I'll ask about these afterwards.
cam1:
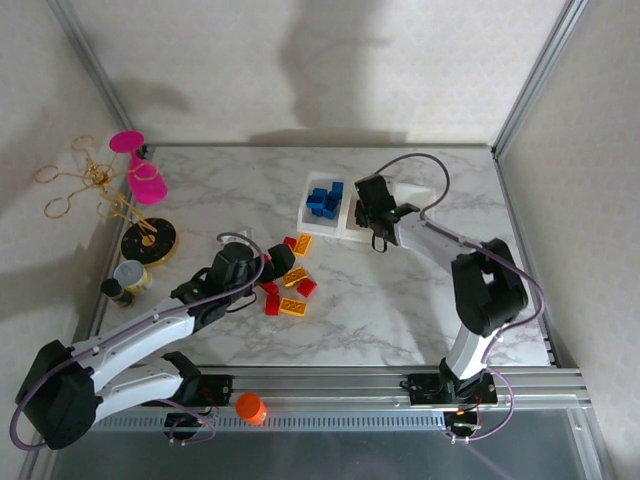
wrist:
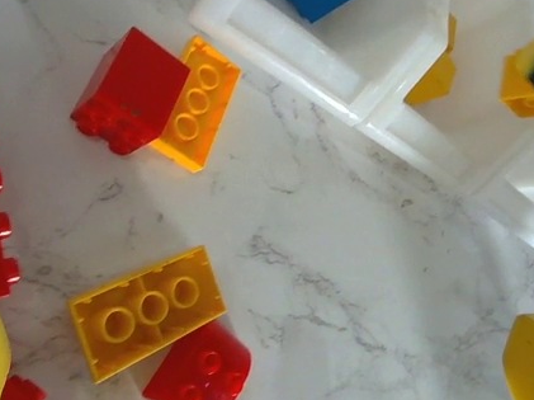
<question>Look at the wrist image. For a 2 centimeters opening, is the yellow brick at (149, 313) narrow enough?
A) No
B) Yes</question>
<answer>A) No</answer>
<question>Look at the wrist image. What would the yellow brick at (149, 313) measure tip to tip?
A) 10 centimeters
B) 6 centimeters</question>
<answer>B) 6 centimeters</answer>
